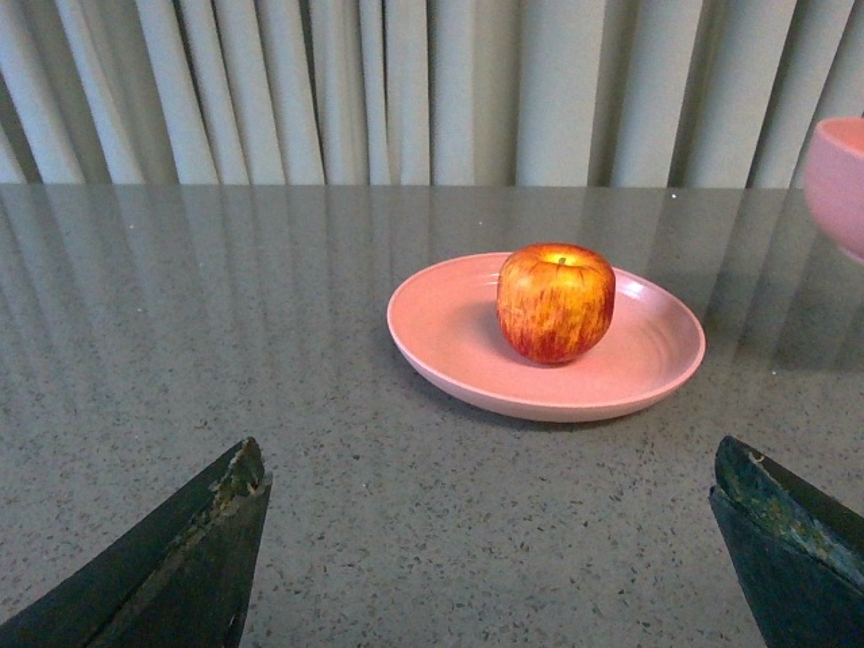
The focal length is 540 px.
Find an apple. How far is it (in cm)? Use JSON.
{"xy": [555, 301], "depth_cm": 29.2}
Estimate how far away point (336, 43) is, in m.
0.604
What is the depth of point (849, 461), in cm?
26.7
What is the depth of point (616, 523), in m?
0.232
